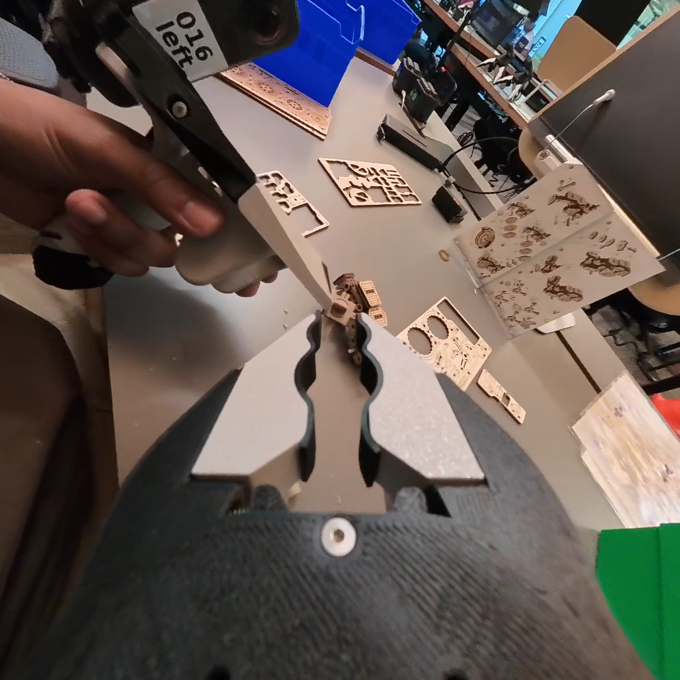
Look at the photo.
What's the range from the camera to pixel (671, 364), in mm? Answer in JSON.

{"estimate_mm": 2562}

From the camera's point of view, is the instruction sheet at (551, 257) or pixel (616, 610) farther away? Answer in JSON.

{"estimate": "instruction sheet at (551, 257)"}

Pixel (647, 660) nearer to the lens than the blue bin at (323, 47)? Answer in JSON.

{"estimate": true}

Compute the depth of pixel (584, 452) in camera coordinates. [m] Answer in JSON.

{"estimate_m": 0.348}

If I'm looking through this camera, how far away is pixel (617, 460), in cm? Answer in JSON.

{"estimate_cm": 37.0}

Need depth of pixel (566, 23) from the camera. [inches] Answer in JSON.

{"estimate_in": 54.1}

